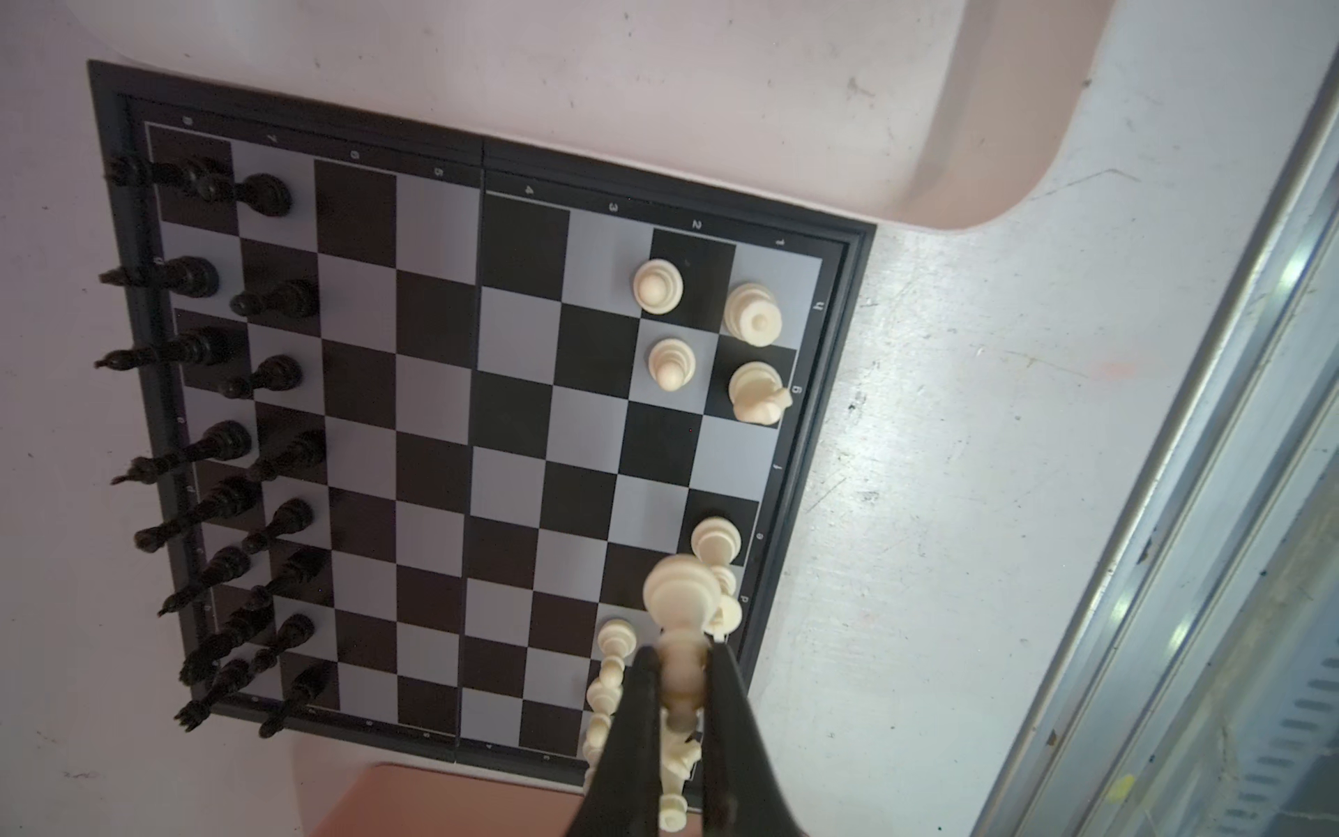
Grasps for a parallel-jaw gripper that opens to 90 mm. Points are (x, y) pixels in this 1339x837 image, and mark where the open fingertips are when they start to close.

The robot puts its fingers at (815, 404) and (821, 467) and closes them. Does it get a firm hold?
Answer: No

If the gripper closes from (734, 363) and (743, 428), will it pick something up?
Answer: Yes

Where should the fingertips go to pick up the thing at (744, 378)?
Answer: [[700, 390], [814, 394]]

